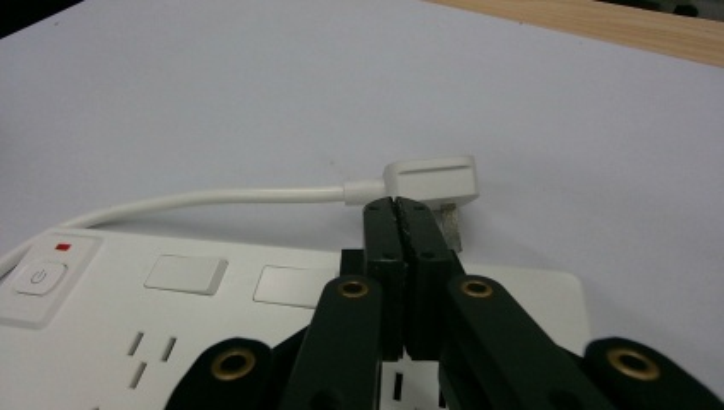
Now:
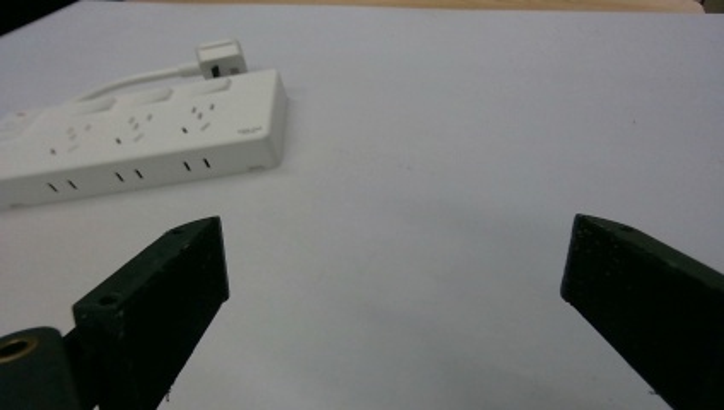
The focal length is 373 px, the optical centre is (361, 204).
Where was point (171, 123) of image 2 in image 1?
out of view
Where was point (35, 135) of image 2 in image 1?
[73, 332]
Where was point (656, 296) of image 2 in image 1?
on the gripper
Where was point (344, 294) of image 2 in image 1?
out of view
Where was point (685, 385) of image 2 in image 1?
on the gripper
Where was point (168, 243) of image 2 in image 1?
on the gripper
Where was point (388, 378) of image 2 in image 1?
out of view
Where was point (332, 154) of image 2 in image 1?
out of view
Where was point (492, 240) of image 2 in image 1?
out of view
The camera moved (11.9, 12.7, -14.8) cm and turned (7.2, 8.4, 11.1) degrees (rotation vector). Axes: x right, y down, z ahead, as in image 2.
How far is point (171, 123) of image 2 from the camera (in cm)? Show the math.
Same point in image 1: out of view, so can't triangulate
Estimated depth: about 24.0 cm
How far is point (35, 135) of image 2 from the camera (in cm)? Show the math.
Same point in image 1: (73, 332)
Lens distortion: small
With the camera's turn undone = (73, 332) rotated by (-7.2, -8.4, -11.1) degrees = (-8, 482)
Disparity in y = 482 - 135 = 347 px
Pixels from centre = 482 - 204 = 278 px
Depth = (focal length * move down - pixels from centre * move ahead) / disparity = (373 * 12.7 - 278 * (-14.8)) / 347 = (4737.1 - (-4114.4)) / 347 = 8851.5 / 347 = 25.5 cm
